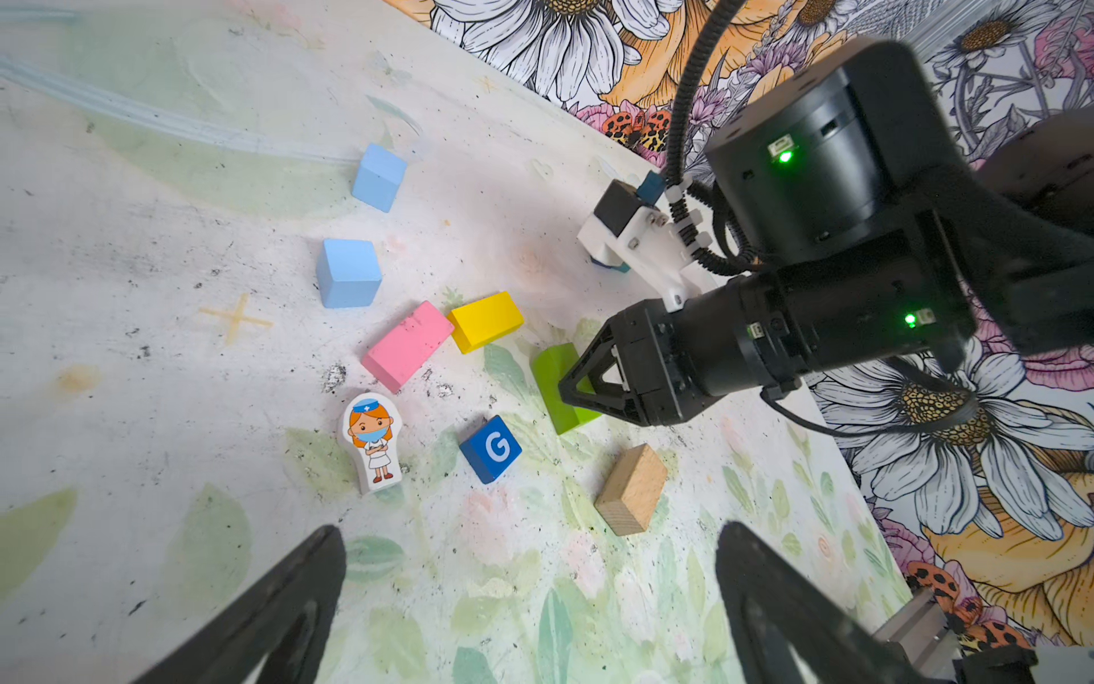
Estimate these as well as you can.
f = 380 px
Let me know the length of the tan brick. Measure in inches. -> ~2.6 in
